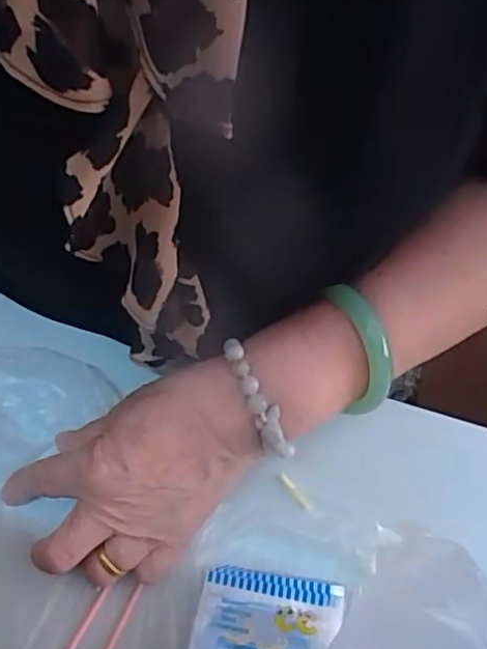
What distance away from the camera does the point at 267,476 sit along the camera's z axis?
360 millimetres

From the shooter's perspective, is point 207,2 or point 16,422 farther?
point 16,422

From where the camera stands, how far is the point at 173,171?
26.0 cm

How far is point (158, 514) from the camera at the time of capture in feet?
1.021

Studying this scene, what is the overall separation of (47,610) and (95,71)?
10.52 inches

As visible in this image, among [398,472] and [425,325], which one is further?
[398,472]

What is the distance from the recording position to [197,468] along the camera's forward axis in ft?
1.037

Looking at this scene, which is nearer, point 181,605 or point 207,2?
point 207,2

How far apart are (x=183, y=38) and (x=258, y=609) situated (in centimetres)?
26.0

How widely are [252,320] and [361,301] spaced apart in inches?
2.65

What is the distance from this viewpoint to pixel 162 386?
320mm

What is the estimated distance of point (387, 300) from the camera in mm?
331

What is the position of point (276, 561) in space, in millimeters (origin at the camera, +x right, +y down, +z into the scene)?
(19, 136, 341)

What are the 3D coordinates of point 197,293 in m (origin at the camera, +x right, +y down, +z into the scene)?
(-0.024, -0.014, 0.316)

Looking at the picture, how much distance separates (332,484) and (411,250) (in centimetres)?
13.7

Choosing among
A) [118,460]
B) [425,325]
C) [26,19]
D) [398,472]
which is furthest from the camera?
[398,472]

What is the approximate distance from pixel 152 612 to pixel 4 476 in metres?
0.119

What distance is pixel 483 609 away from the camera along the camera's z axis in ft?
0.724

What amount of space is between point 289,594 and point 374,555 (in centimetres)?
5.3

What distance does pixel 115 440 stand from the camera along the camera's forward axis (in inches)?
12.11

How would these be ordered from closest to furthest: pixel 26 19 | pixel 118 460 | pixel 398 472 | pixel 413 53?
pixel 26 19
pixel 413 53
pixel 118 460
pixel 398 472

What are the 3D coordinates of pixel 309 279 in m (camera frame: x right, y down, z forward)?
(0.035, -0.022, 0.346)

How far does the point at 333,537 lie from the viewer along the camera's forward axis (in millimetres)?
330
